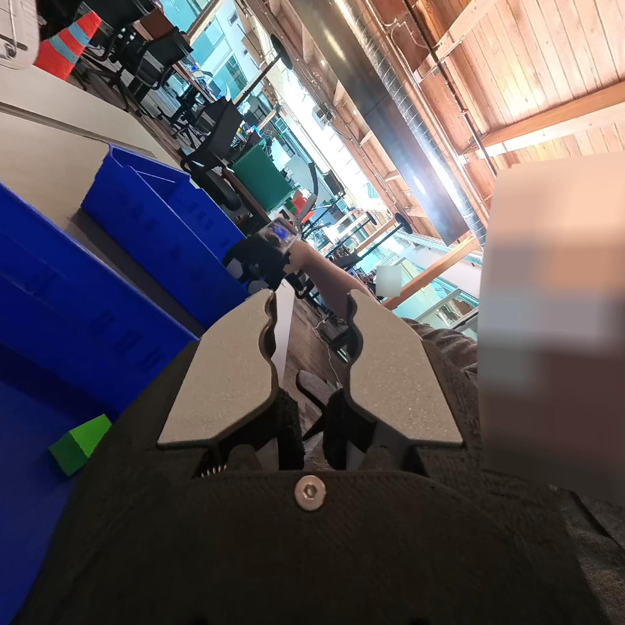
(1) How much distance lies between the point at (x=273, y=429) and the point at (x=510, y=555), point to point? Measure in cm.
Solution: 5.5cm
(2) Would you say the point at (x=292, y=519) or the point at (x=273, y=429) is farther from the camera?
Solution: the point at (x=273, y=429)
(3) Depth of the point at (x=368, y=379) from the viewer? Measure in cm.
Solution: 7.8cm
